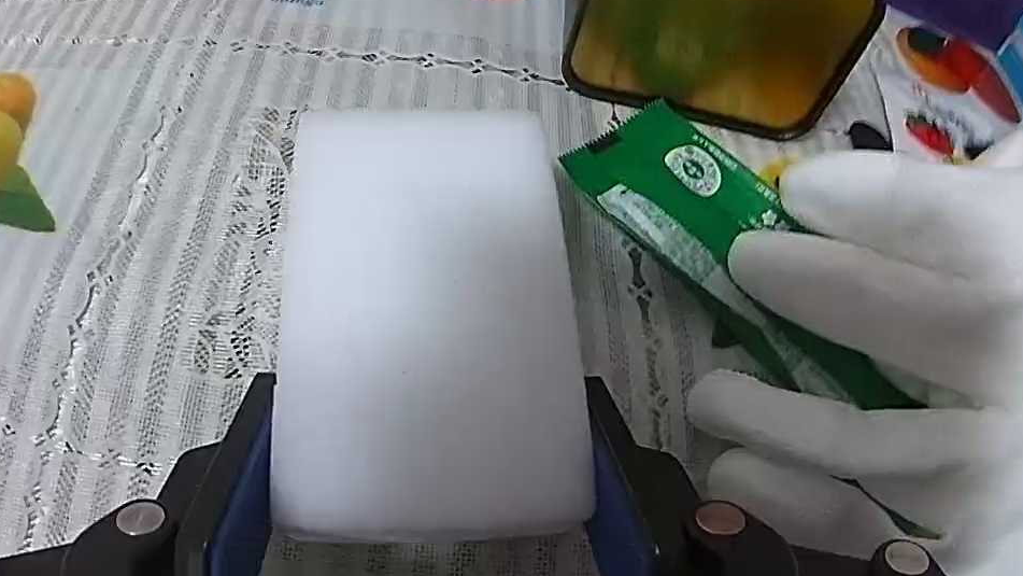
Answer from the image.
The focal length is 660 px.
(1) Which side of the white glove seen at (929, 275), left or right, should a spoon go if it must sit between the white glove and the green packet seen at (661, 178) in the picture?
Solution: Left.
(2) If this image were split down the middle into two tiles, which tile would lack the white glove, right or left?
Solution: Left.
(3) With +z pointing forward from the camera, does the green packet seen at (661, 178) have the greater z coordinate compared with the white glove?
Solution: Yes.
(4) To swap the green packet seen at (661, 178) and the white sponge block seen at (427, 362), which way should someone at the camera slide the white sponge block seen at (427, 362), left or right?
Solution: Right.
